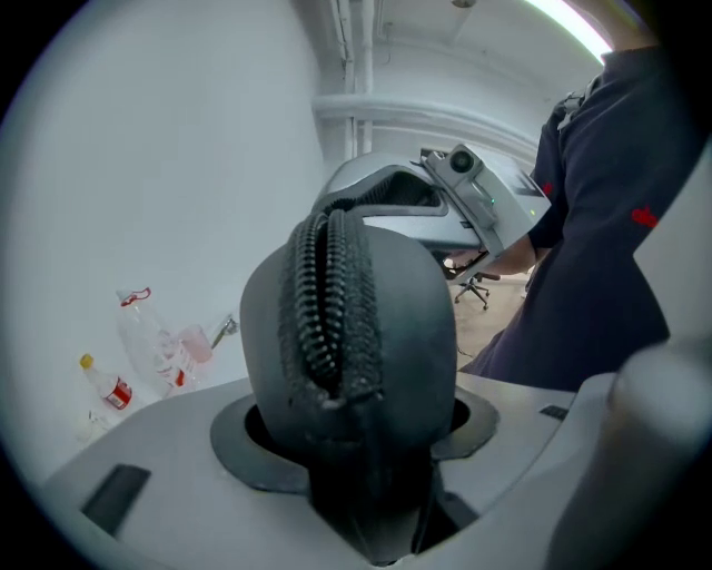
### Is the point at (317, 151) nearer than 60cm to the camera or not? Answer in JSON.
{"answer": false}

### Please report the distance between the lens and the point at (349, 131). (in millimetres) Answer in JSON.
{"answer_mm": 1428}

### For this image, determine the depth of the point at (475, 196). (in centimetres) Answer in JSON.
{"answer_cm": 10.0}

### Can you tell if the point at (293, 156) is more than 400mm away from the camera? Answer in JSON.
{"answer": true}

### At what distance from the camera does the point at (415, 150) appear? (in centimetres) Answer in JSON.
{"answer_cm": 167.0}

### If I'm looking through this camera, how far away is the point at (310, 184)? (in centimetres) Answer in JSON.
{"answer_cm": 135.7}

